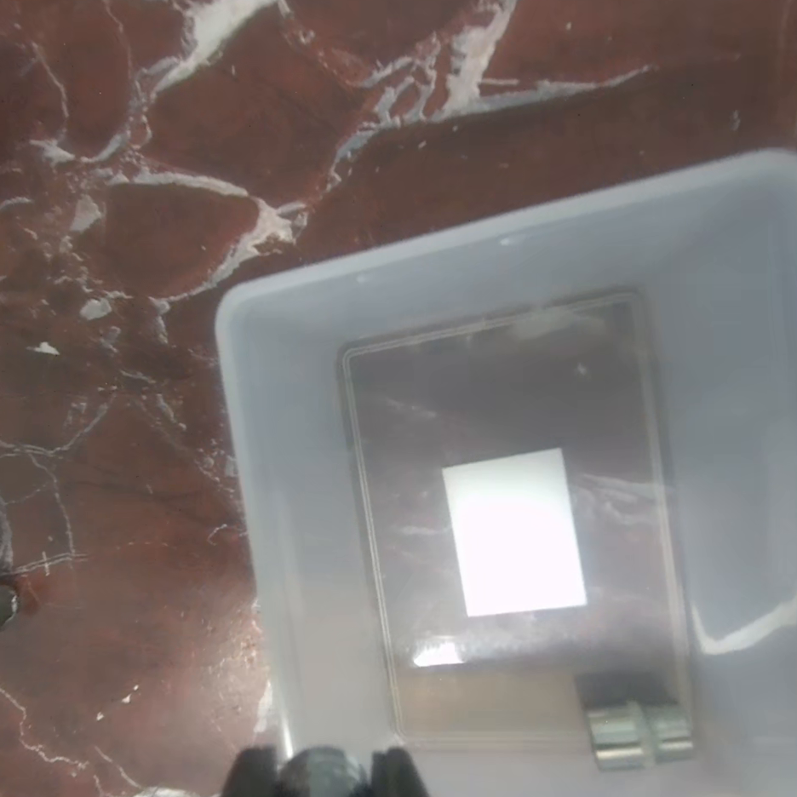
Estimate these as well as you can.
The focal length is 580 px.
Input: Give the 3D distance separating the translucent storage box at (539, 420) and the white square label at (511, 494). Roughly is fine. Spell it out.
Output: Two centimetres.
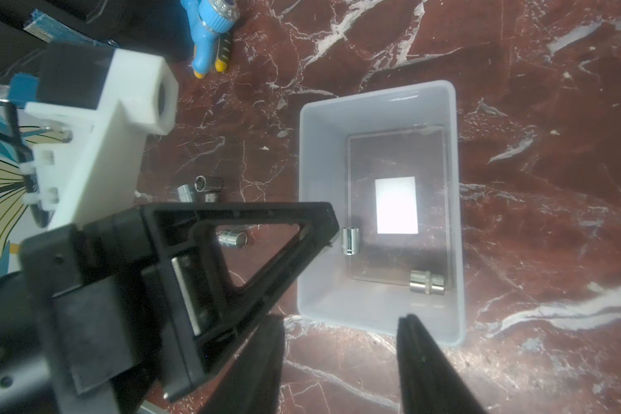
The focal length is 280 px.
Input: Give the 3D distance separating the translucent storage box at (379, 150) and the white label at (396, 195). Roughly is fine. Spell it out.
Output: Four centimetres.
